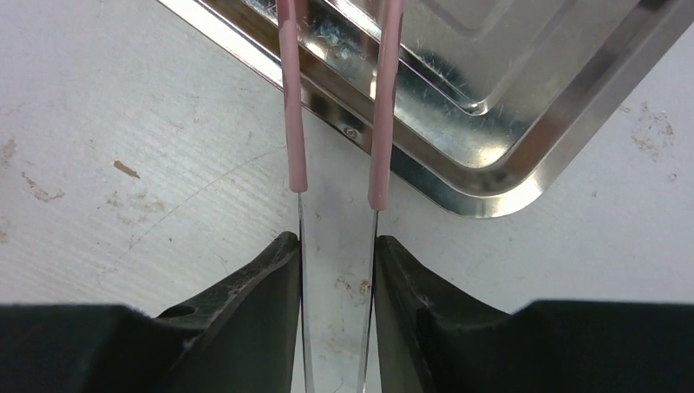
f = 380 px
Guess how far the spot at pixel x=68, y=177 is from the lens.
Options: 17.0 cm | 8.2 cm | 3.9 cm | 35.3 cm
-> 17.0 cm
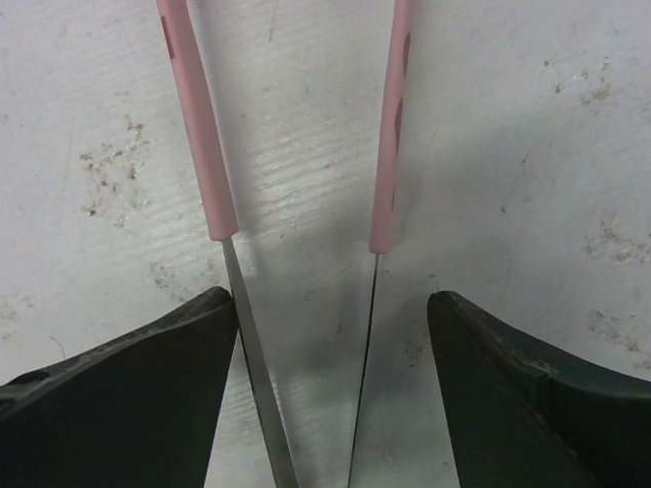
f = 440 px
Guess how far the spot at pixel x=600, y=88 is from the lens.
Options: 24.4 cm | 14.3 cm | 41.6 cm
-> 14.3 cm
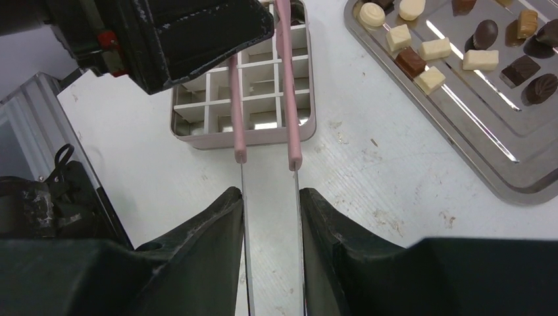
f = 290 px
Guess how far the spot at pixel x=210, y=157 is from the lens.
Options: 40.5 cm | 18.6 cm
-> 40.5 cm
